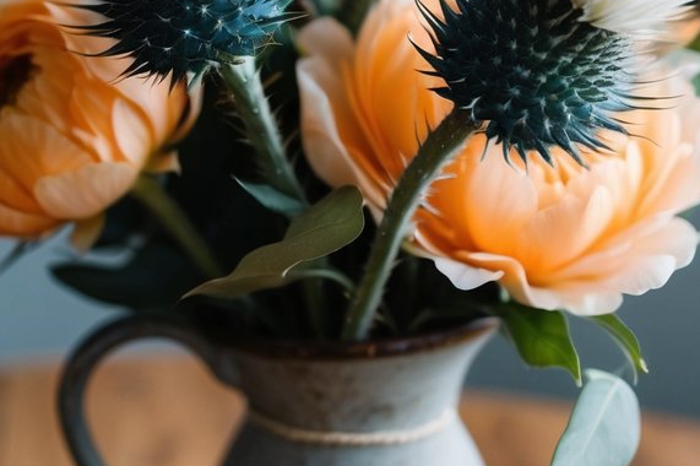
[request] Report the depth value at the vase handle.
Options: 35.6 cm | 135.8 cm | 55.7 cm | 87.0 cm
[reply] 87.0 cm
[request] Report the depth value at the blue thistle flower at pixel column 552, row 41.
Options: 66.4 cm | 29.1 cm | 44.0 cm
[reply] 66.4 cm
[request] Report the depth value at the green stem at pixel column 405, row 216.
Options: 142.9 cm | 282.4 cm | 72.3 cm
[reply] 72.3 cm
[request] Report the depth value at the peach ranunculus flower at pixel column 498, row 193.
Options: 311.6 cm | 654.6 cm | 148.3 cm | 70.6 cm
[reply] 70.6 cm
